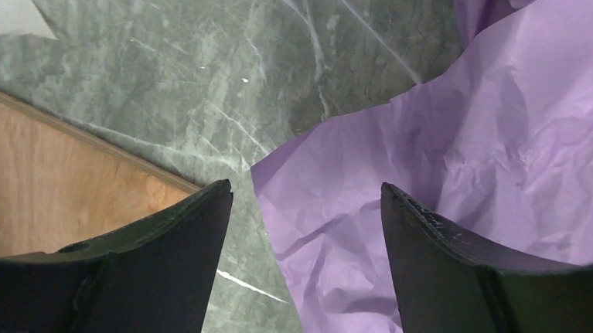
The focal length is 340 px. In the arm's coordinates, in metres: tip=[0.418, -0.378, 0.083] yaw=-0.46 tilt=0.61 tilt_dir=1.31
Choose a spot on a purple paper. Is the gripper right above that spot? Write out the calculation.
Purple paper: pixel (509, 141)
Where the gripper would land: (313, 169)
Offset right in the image ≈ 0.075 m
Offset up in the image ≈ 0.029 m
Image right, in the arm's axes = (cos(yaw), sin(yaw)) = (cos(-0.46), sin(-0.46)) = (0.896, -0.444)
Image up, in the arm's axes = (-sin(yaw), cos(yaw)) = (0.444, 0.896)
Move = offset right · image right + offset up · image up = 0.075 · (0.896, -0.444) + 0.029 · (0.444, 0.896) = (0.080, -0.007) m
Target = tip + move = (0.418, -0.378) + (0.080, -0.007) = (0.498, -0.385) m
Distance to move = √(0.080² + (-0.007)²) = 0.080 m
Lined up (within 0.02 m)? 0.080 ≥ 0.02, so no
